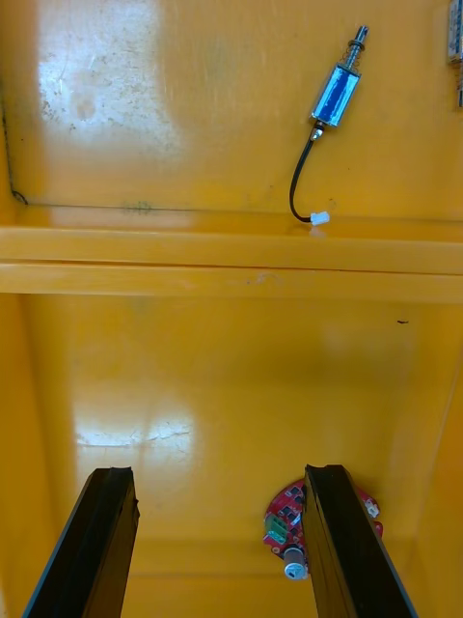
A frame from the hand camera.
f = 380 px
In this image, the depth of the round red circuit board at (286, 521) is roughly 0.296 metres.
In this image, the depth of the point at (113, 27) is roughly 0.203 metres.
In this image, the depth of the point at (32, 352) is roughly 0.257 metres.
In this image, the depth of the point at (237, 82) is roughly 0.212 metres.
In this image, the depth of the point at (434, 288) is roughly 0.182 metres.
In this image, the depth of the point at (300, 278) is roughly 0.179 metres.
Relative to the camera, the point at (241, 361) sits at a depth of 0.263 metres.
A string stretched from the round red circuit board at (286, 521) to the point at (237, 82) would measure 0.312 metres.
